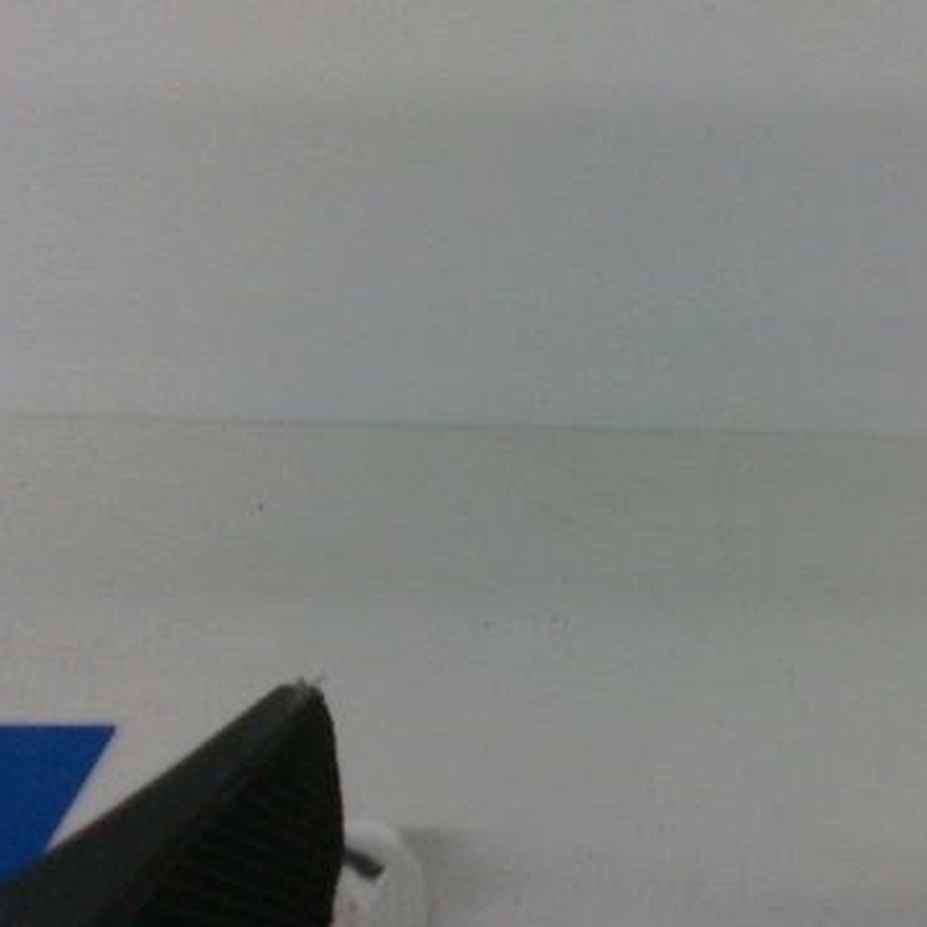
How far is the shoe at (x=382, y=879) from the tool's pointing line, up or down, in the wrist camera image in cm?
Moving 15.9 cm down aligns it.
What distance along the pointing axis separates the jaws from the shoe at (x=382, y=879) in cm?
Approx. 17.4 cm.
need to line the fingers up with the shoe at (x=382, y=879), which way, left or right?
Pretty sure it's left.
